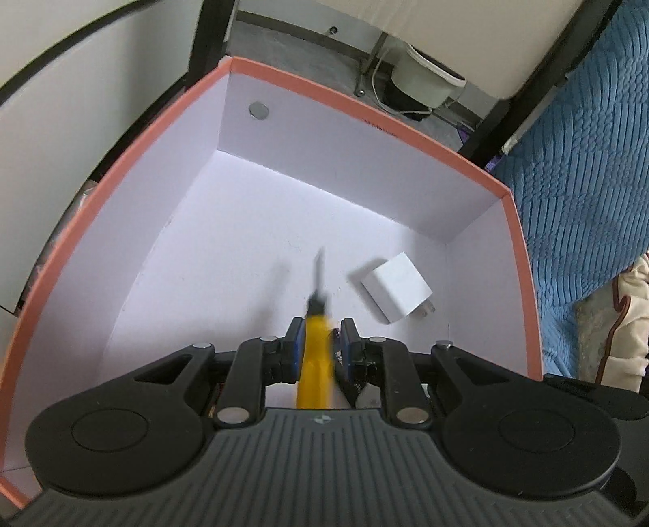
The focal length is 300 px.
Give a pixel on the pink-rimmed box, and its distance along the optical axis in centimetres. Return JSON.
Answer:
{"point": [364, 110], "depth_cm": 26.0}
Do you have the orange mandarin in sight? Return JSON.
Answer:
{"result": false}
